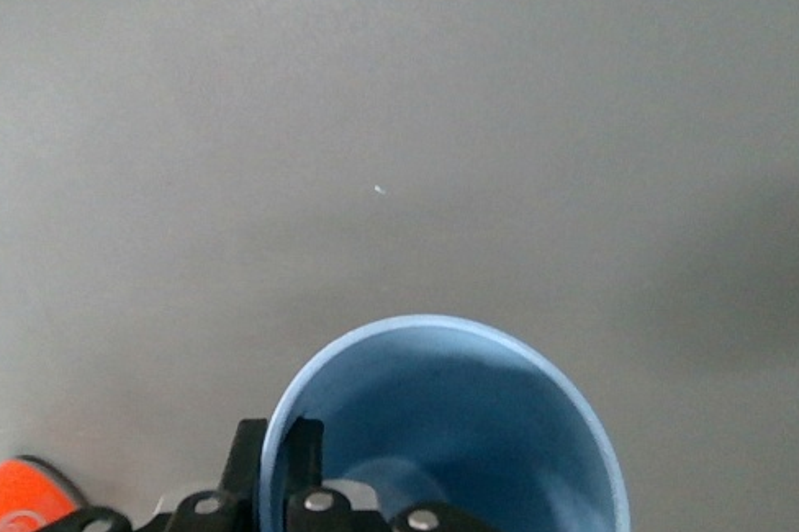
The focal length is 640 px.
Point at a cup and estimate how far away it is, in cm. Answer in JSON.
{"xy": [437, 408], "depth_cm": 19.0}
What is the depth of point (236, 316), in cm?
55.6
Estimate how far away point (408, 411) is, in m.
0.193
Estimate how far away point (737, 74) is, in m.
0.313
